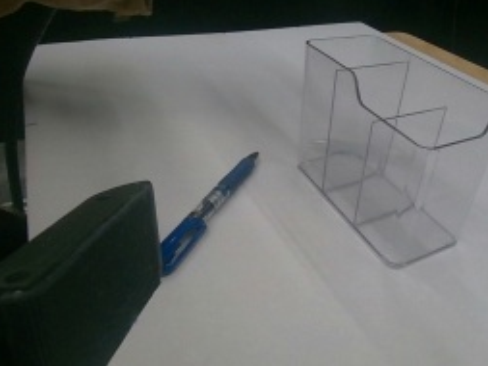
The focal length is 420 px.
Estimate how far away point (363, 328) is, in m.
0.218
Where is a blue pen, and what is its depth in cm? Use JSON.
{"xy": [178, 243], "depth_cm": 24.4}
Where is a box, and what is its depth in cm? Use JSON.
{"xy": [394, 141], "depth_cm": 22.5}
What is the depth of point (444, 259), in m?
0.265
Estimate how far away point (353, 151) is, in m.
0.261
